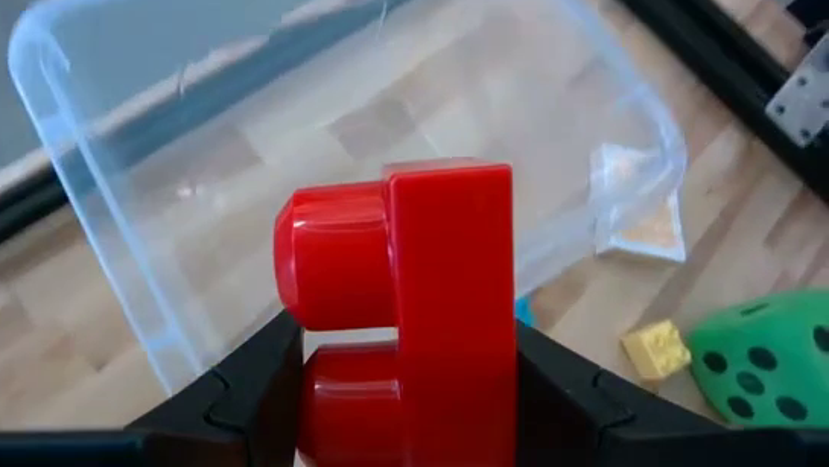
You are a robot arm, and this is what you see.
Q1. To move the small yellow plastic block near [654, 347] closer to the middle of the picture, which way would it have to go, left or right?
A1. left

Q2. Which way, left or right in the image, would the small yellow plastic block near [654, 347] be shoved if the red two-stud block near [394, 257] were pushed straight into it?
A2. right

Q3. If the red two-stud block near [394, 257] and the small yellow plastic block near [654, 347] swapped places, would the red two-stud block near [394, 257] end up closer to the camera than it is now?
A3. no

